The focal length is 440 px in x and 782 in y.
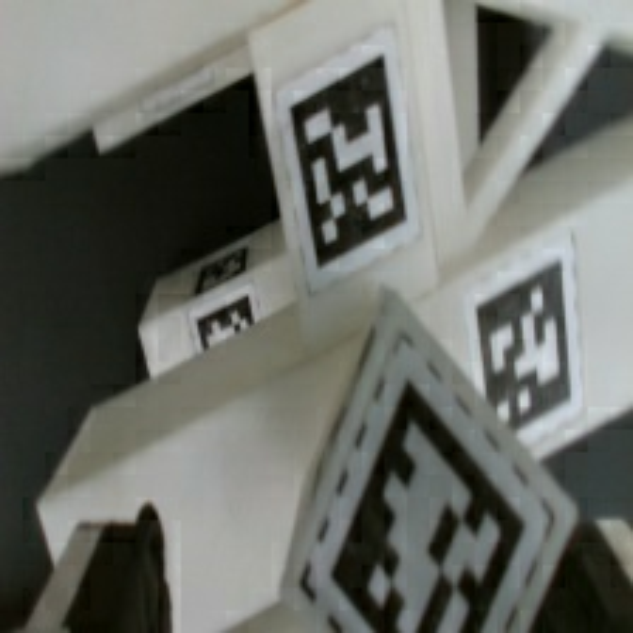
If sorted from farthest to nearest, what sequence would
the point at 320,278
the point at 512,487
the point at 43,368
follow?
the point at 43,368, the point at 320,278, the point at 512,487

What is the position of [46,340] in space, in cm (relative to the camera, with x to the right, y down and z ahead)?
(-11.9, 0.7, 19.4)

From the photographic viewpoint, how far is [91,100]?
0.088 metres

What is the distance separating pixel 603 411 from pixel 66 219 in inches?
7.64

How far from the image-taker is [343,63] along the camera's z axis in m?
0.089

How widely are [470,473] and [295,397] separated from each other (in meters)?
0.043

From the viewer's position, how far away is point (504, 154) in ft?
0.340

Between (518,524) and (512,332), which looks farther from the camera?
(512,332)

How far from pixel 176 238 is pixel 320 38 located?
0.120m

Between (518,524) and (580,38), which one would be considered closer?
(518,524)

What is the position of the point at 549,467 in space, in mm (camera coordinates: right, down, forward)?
(110, 42, 216)

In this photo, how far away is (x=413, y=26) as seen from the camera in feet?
0.313

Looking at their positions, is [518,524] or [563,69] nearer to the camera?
[518,524]

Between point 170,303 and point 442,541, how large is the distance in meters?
0.129

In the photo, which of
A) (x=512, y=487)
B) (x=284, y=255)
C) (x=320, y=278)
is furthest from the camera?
(x=284, y=255)

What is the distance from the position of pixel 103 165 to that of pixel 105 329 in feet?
0.130

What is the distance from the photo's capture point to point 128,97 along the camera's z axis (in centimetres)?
9.0

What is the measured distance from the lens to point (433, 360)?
0.063 metres

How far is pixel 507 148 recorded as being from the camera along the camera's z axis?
0.341 feet

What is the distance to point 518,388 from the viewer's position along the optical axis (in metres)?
0.103

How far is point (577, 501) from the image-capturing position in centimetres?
22.1

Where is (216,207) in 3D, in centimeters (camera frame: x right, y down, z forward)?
(-4.4, -2.5, 18.9)
